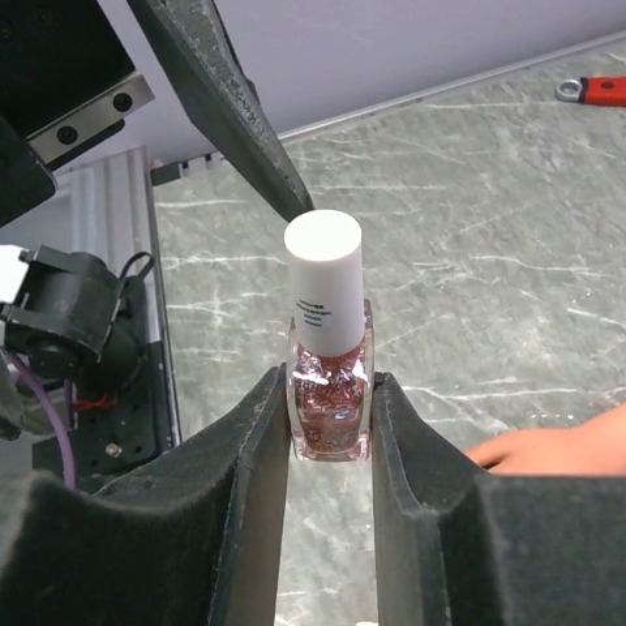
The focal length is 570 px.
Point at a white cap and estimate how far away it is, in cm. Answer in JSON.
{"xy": [322, 238], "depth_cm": 11.2}
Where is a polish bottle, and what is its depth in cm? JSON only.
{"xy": [330, 372], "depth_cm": 12.8}
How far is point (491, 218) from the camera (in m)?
0.575
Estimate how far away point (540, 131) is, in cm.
62.7
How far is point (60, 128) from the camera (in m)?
0.172
